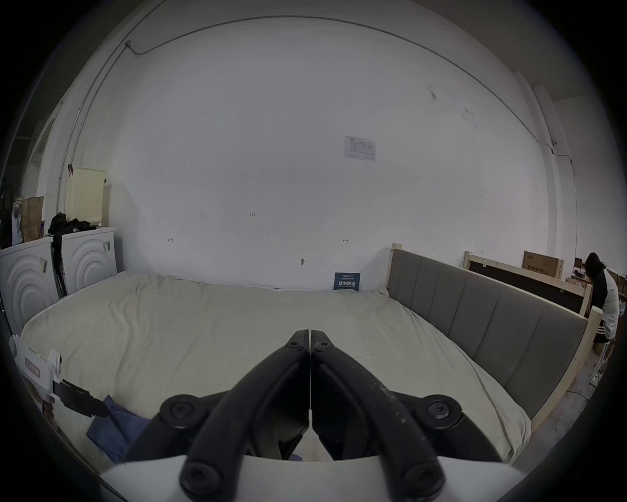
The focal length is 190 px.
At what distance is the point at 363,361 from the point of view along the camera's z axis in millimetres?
508

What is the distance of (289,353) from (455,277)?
73.6 centimetres

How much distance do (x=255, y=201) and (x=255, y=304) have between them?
2.063 ft

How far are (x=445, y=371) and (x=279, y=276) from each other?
102.7 cm

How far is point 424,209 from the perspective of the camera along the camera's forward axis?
47.38 inches

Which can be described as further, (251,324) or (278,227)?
(278,227)

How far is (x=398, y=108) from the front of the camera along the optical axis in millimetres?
1063

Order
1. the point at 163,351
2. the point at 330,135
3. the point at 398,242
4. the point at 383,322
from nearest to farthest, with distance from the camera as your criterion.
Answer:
the point at 163,351
the point at 383,322
the point at 330,135
the point at 398,242

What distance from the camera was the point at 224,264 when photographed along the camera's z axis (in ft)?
3.725

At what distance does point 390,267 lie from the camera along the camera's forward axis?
1.136 metres

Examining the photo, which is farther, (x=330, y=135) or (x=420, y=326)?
(x=330, y=135)

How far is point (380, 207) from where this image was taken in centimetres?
117.4

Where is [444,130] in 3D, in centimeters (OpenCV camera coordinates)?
(112.9, -104.6, 111.1)

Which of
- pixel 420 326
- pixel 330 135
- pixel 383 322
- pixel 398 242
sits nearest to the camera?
pixel 420 326

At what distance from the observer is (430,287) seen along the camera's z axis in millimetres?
709

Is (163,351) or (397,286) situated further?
(397,286)

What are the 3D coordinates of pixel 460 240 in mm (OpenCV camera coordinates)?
(1258, -99, 1268)

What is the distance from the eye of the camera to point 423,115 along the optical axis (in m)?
1.081

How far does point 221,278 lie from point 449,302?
127.8cm

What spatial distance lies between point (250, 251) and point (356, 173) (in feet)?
2.798

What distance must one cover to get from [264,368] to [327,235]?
3.673ft

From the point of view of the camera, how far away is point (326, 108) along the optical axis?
3.393 ft

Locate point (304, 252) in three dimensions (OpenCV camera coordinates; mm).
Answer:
(-56, 5, 1174)
